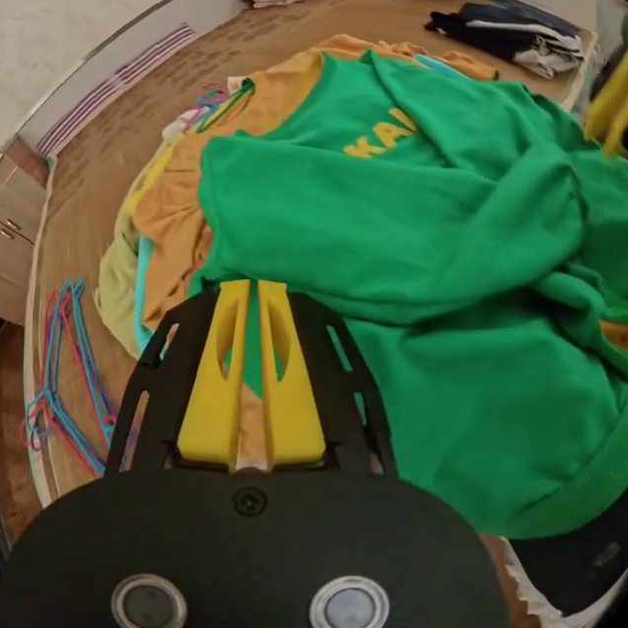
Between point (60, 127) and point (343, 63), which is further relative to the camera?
point (60, 127)

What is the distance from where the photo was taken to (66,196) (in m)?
0.70

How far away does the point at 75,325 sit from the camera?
0.41 meters

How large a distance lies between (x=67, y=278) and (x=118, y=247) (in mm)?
255

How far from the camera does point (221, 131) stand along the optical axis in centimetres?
40.4

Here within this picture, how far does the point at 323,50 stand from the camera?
41.3 cm

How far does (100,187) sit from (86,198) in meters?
0.07

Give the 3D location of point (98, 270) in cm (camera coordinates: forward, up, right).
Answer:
(45.8, 8.3, -44.6)

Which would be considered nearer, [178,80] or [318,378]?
[318,378]

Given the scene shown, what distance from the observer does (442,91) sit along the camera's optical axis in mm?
293

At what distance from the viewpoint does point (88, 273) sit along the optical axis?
0.47 metres

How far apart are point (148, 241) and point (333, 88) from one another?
0.39m

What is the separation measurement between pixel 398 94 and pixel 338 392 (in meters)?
0.41

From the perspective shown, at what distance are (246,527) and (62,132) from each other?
2029mm

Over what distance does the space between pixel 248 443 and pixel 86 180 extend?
1.04 m

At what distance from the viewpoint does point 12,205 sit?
0.81 m

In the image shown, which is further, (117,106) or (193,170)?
(117,106)

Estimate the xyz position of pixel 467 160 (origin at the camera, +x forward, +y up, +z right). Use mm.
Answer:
(252, 156, 173)

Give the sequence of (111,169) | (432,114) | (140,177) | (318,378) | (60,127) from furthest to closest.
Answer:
(60,127)
(111,169)
(140,177)
(432,114)
(318,378)

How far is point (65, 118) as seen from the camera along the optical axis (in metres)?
0.91

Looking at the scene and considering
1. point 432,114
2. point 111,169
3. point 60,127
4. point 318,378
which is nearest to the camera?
point 318,378

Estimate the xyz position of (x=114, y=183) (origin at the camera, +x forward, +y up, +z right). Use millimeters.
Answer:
(588, 364, -552)

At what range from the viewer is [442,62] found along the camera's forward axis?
0.36 m
